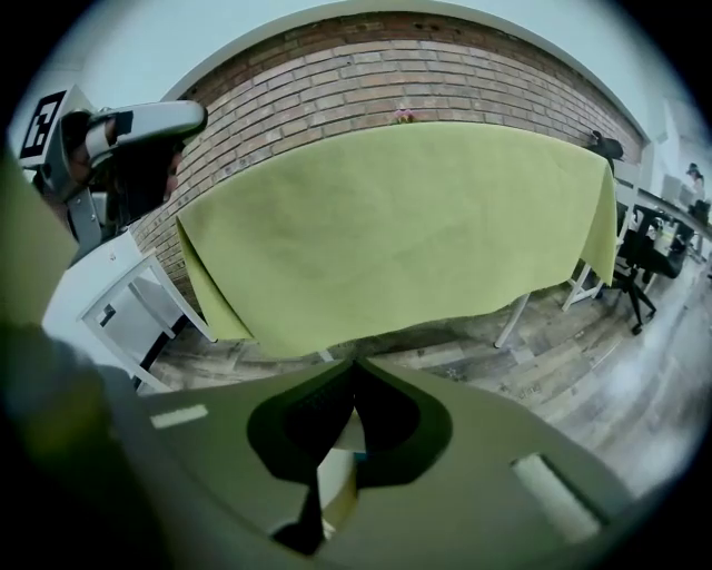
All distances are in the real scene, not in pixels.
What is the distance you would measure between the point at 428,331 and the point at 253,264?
78.8cm

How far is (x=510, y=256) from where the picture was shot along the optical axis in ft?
0.646

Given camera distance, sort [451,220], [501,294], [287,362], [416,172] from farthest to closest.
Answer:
[287,362] → [501,294] → [451,220] → [416,172]

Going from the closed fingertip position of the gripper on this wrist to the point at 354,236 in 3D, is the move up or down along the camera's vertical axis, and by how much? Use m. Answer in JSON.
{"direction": "up", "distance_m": 0.102}

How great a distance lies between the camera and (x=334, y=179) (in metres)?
0.158

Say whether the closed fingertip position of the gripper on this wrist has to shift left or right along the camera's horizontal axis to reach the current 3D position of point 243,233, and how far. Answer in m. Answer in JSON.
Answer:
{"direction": "left", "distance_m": 0.134}

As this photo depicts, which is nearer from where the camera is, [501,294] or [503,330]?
[501,294]

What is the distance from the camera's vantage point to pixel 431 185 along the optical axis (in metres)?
0.160

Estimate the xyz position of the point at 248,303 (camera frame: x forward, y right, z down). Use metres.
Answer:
(0.229, -0.164, 0.037)

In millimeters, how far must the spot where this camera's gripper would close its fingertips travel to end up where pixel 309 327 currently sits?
161

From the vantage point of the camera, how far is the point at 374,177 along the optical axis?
0.158 m

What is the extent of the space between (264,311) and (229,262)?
0.088 metres

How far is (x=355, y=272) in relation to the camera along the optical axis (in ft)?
0.697

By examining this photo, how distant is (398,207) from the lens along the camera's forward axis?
0.174m

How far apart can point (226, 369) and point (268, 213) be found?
42.84 inches

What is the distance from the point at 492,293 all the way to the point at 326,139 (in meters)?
0.303

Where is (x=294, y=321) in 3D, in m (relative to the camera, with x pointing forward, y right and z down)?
(0.246, -0.096, 0.065)

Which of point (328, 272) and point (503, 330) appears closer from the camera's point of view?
point (328, 272)

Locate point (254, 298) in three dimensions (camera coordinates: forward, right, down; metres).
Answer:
(0.227, -0.152, 0.029)

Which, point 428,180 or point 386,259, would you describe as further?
point 386,259

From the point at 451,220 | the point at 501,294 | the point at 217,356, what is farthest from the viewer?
the point at 217,356

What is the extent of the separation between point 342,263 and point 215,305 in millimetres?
215

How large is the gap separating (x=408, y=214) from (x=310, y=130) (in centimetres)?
68.8

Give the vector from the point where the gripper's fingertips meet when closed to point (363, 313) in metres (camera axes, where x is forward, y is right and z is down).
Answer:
(0.134, 0.016, -0.003)

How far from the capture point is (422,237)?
191 millimetres

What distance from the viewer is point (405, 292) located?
0.225 metres

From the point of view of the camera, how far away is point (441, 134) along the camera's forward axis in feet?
0.426
